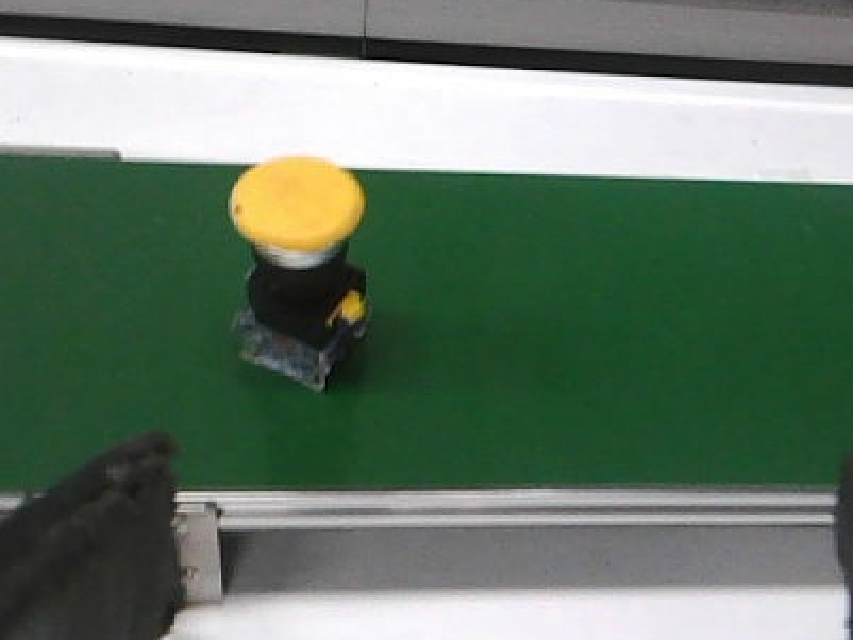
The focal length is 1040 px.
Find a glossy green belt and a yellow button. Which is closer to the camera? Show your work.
Glossy green belt: at (579, 332), depth ≈ 37.8 cm
Yellow button: at (290, 203), depth ≈ 29.8 cm
Compare the depths: 29.8 < 37.8
Closer: yellow button
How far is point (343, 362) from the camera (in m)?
0.355
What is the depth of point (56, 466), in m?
0.318
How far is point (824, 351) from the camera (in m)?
0.385
